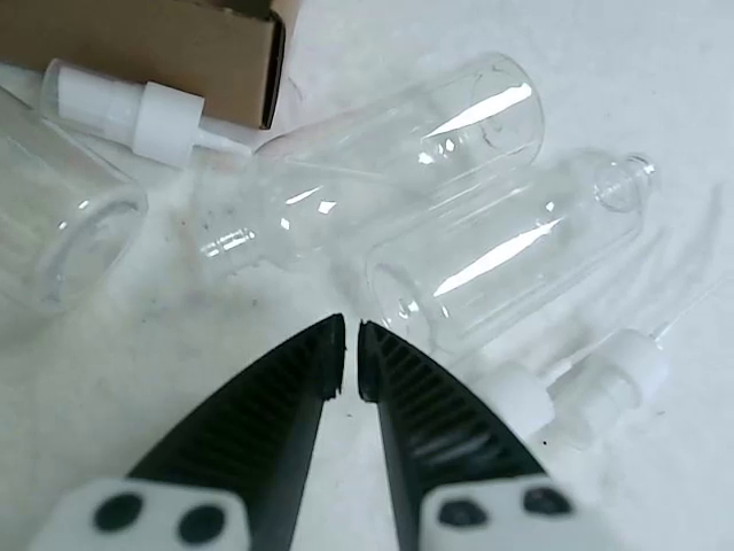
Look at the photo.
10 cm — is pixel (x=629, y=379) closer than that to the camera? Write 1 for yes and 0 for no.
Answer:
0
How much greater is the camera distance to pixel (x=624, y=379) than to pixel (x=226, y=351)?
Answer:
3.9 cm
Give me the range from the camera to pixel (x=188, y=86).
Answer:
17.3 cm
